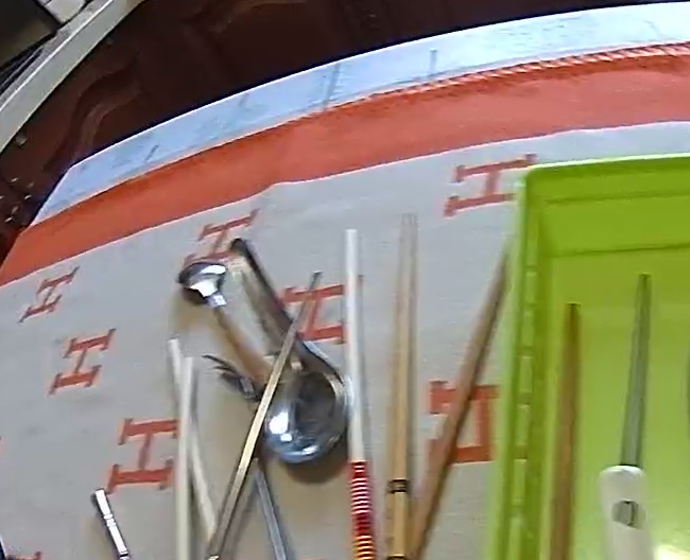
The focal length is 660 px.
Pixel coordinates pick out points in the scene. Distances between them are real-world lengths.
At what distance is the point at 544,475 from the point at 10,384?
1.284 feet

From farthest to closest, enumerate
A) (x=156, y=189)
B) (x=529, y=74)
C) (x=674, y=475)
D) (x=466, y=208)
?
(x=156, y=189)
(x=529, y=74)
(x=466, y=208)
(x=674, y=475)

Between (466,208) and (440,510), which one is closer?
(440,510)

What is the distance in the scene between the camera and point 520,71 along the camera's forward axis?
0.432 m

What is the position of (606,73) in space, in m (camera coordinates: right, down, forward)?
(0.164, -0.145, 0.396)

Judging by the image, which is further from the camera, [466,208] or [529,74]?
[529,74]

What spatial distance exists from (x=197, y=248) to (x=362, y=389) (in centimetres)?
19.3

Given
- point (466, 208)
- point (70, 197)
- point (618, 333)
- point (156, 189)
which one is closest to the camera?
point (618, 333)

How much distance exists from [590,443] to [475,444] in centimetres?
4.5

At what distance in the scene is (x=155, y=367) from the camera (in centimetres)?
35.9

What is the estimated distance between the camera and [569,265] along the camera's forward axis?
0.906 ft

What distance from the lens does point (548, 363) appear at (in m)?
0.240

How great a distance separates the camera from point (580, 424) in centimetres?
22.3

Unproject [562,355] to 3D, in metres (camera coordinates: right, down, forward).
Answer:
(0.085, 0.029, 0.245)

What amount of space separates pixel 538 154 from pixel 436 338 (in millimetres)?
138

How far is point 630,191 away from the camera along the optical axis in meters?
0.257

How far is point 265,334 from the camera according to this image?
0.334m

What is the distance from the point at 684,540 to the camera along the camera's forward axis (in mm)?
177

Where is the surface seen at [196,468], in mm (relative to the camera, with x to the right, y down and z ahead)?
(-71, 84, 289)

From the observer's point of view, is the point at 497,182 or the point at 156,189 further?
the point at 156,189

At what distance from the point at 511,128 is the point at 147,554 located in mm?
307

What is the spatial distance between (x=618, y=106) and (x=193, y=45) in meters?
0.819

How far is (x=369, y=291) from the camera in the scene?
1.061 ft
